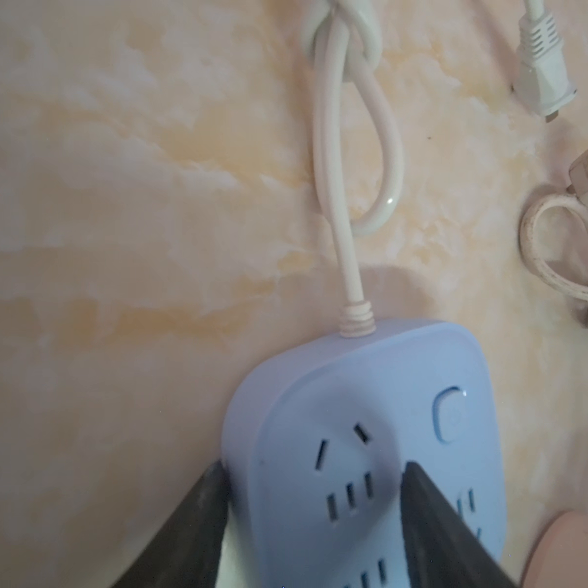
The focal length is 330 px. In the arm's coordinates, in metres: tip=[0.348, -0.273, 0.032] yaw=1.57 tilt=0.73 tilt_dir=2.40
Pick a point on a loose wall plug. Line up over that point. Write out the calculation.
Loose wall plug: at (540, 76)
Going straight down, the gripper lands at: (314, 479)
Gap right in the picture: about 0.136 m
Gap up in the picture: about 0.158 m
Picture right, in the arm's axes = (cos(yaw), sin(yaw)) = (cos(1.57), sin(1.57)) = (0.001, 1.000)
Picture up, in the arm's axes = (-sin(yaw), cos(yaw)) = (-1.000, 0.001)
Move = gap right * picture right + gap up * picture up = 0.136 * (0.001, 1.000) + 0.158 * (-1.000, 0.001) = (-0.158, 0.136) m
Target = tip + move = (0.348, -0.273) + (-0.158, 0.136) = (0.190, -0.137) m
Length of the move = sqrt((-0.158)^2 + 0.136^2) = 0.208 m
Lined up already (within 0.02 m)? 0.208 >= 0.02, so no
